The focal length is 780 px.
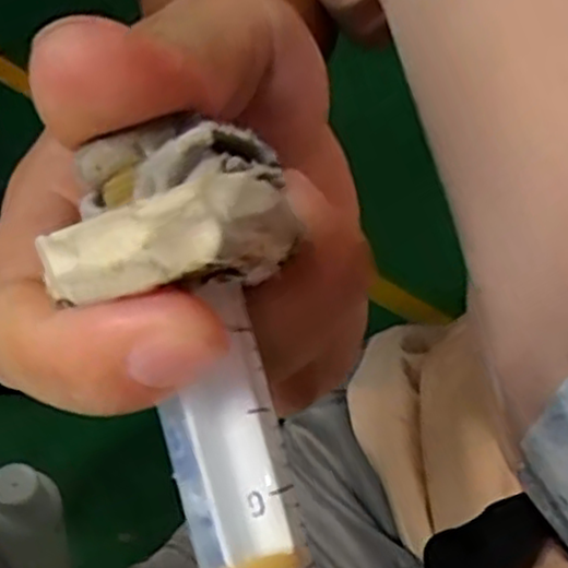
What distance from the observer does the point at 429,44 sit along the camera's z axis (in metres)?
0.246

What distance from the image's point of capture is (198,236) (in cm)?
9.5

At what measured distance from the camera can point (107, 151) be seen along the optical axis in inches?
4.35

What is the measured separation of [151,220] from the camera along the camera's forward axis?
0.311ft

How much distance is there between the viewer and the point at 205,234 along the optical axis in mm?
95

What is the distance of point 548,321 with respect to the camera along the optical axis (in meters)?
0.217

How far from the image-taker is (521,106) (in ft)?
0.717
